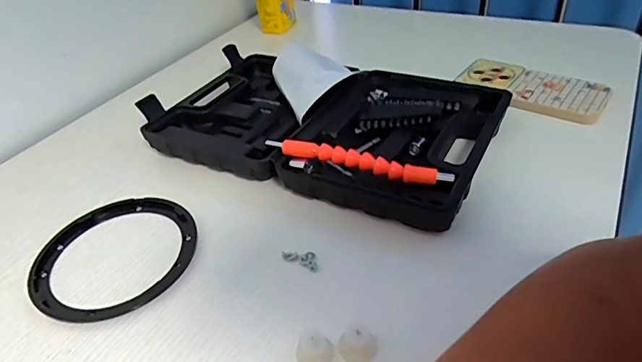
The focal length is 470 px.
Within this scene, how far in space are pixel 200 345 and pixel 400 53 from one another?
733mm

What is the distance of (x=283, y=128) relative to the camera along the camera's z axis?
0.529 m

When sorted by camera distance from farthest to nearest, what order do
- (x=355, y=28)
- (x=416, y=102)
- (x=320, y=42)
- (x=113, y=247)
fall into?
(x=320, y=42)
(x=355, y=28)
(x=416, y=102)
(x=113, y=247)

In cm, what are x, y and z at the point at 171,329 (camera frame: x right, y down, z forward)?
(-10.6, 10.5, 33.5)

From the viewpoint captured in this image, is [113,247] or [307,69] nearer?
[113,247]

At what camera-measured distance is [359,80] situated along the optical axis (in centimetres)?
55.3

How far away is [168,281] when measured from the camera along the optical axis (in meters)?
0.373

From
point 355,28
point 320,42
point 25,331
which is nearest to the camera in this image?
point 25,331

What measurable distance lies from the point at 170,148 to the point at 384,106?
0.230 meters

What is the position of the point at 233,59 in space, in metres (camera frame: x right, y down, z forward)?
(-0.116, -0.162, 0.628)

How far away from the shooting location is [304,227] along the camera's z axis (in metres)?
0.402

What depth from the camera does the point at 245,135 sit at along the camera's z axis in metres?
0.502

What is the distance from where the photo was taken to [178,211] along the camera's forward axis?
0.429 meters

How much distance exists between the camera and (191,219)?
1.373 ft

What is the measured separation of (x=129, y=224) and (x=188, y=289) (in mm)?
108

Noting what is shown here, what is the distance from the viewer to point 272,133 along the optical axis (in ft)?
1.757

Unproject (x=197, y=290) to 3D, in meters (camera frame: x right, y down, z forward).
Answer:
(-0.094, 0.084, 0.360)

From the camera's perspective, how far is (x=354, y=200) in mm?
394

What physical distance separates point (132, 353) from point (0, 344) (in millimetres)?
103

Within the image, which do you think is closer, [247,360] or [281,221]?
[247,360]

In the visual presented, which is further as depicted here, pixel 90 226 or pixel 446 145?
pixel 446 145

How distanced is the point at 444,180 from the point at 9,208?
426mm

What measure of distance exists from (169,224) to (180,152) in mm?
93
